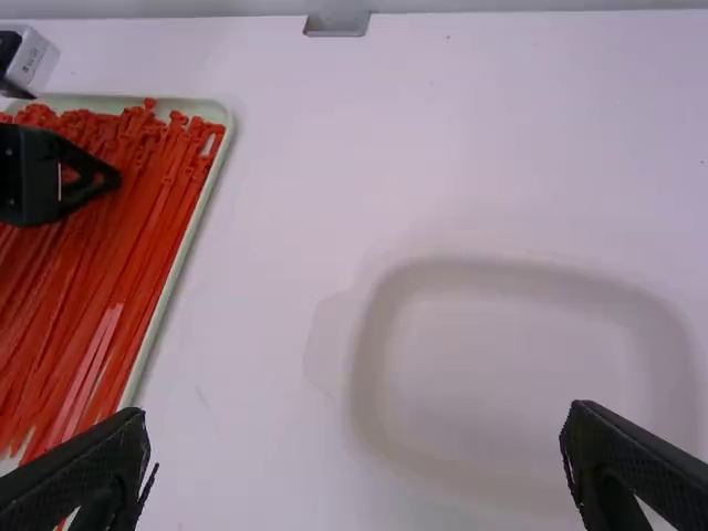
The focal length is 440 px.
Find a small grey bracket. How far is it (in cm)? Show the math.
Position in the image: (336, 23)
Edge pixels: (304, 24), (367, 24)
Size in pixels = 367 - 304 = 63 px
Physical size ≈ 6.5 cm
Depth = focal length × physical size / size in pixels = 440 × 6.5 / 63 = 45.4 cm
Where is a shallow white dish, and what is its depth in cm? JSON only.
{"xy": [520, 366], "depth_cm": 27.2}
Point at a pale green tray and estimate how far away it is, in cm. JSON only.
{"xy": [214, 166], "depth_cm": 36.8}
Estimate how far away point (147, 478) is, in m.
0.29
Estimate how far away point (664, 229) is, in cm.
29.3
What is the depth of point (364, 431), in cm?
24.9
